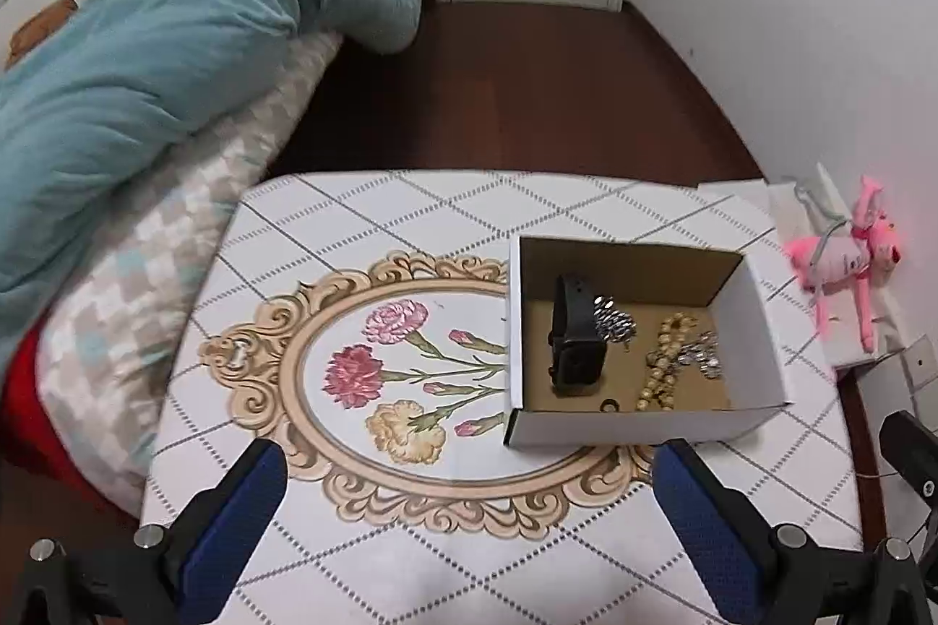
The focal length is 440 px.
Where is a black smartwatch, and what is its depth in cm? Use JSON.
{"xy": [577, 344], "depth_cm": 26.7}
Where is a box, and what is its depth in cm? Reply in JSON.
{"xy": [653, 282], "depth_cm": 31.2}
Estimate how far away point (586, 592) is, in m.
0.228
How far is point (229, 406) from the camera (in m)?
0.292
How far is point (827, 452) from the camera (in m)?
0.263
